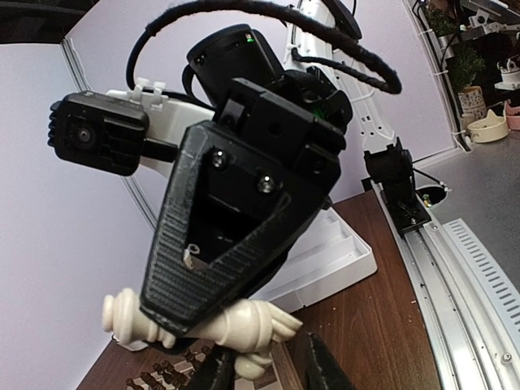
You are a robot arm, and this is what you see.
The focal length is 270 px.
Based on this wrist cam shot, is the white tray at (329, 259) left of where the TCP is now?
No.
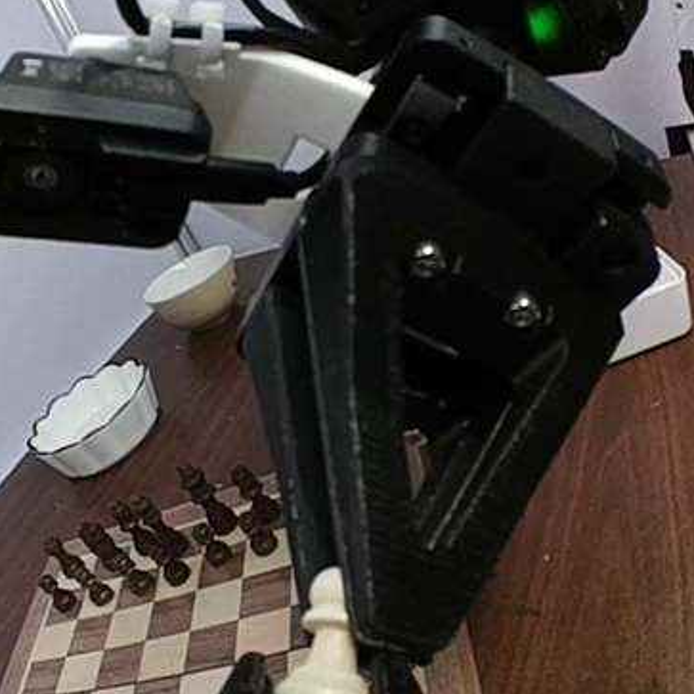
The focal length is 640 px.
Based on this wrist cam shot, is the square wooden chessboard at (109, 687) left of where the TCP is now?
Yes.
